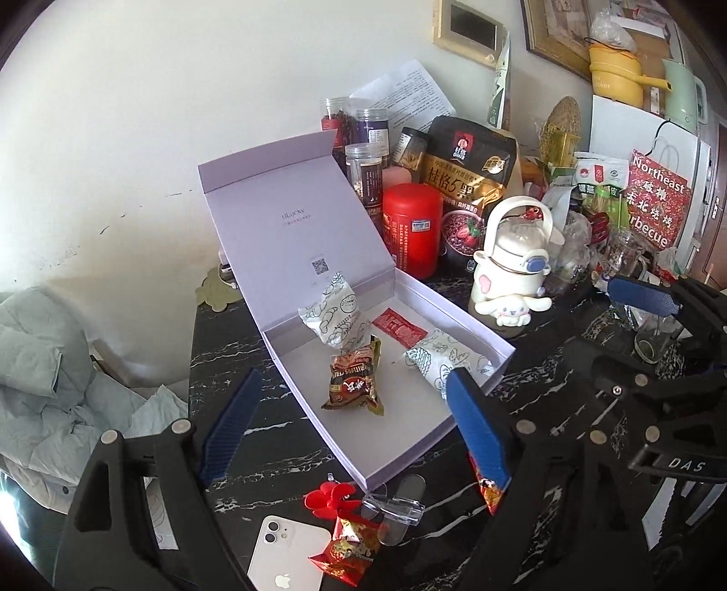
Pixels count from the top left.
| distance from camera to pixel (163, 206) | 46.2 cm |
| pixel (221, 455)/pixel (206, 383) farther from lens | pixel (206, 383) |
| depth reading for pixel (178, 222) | 49.5 cm |
